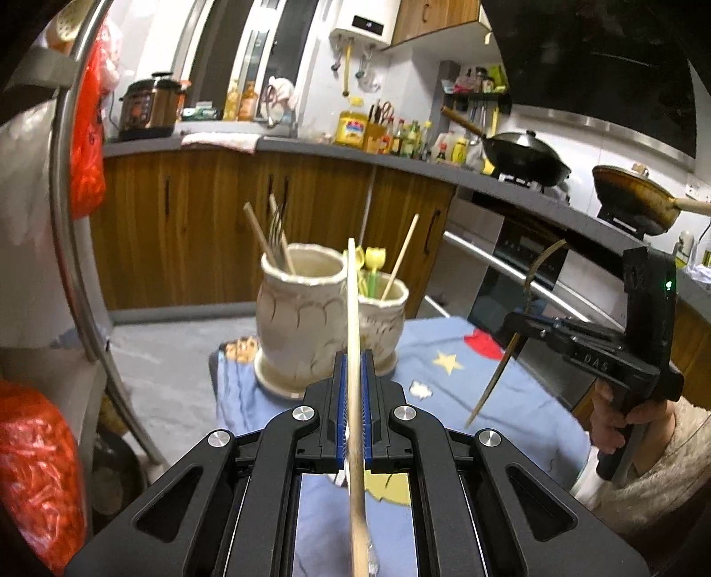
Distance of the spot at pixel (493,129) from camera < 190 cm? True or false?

true

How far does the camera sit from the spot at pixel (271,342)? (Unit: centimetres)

That's 25 cm.

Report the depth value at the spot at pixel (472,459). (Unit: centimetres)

Close to 6 cm.

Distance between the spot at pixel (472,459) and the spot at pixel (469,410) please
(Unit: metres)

I'd say 0.29 m.

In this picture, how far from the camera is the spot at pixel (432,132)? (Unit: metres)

I'd estimate 1.33 m.

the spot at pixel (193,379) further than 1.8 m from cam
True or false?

false

